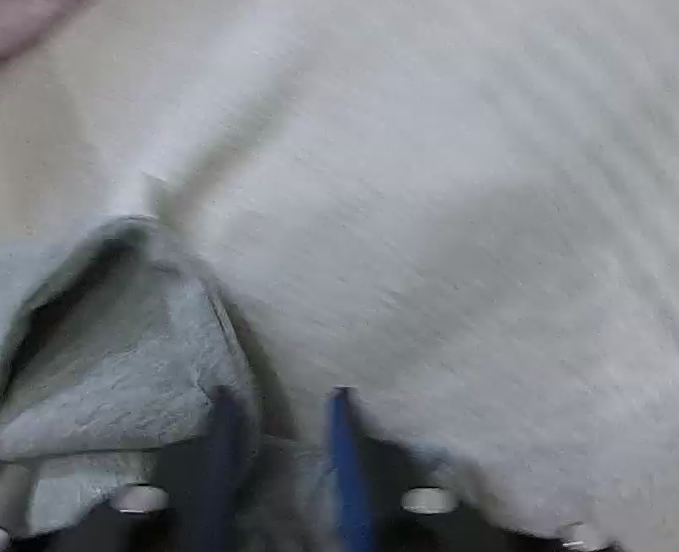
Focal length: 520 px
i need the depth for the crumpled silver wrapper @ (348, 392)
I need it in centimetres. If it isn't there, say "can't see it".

can't see it

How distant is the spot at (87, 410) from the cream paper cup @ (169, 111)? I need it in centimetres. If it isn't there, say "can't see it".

can't see it

